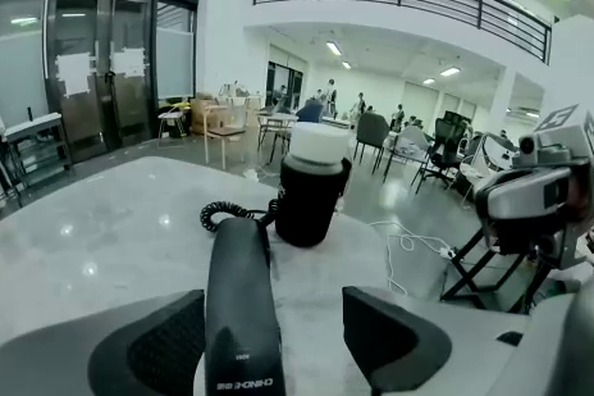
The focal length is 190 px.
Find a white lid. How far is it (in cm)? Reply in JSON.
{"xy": [315, 142], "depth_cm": 22.1}
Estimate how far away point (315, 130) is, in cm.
22.1
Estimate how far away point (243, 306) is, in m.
0.123
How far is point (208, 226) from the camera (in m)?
0.260
